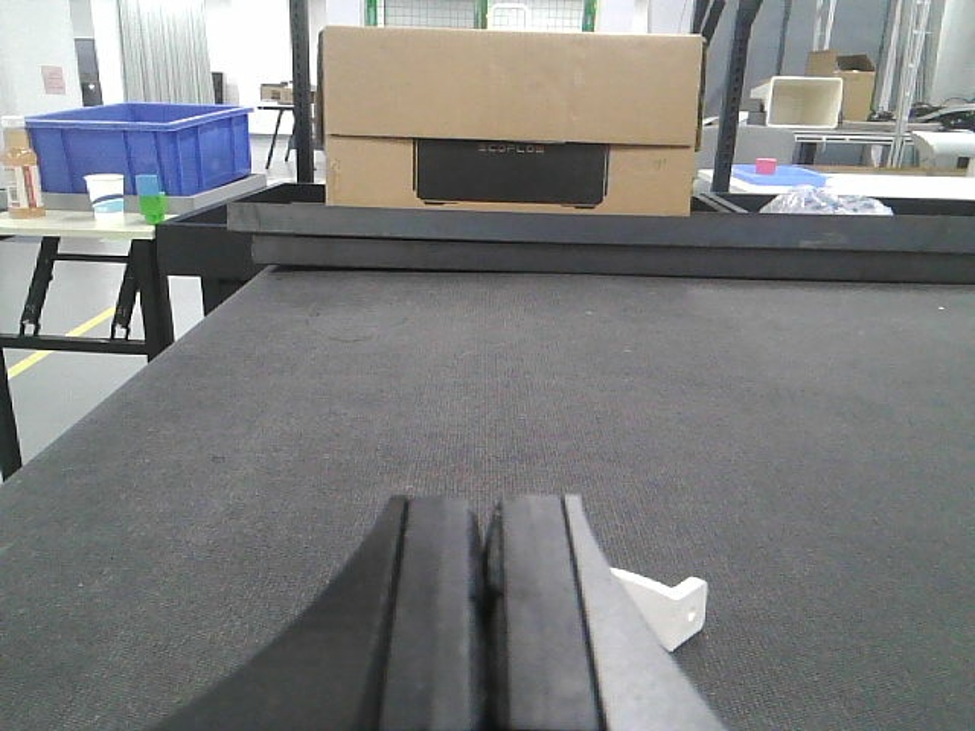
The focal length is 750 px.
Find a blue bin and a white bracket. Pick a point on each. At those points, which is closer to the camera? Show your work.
Blue bin: at (140, 145), depth ≈ 137.7 cm
White bracket: at (671, 605), depth ≈ 32.5 cm
Depths: 32.5 < 137.7
Closer: white bracket
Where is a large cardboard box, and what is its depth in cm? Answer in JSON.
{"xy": [512, 119], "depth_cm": 92.2}
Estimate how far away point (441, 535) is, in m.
0.096
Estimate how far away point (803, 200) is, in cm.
117.5
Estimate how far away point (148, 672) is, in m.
0.309
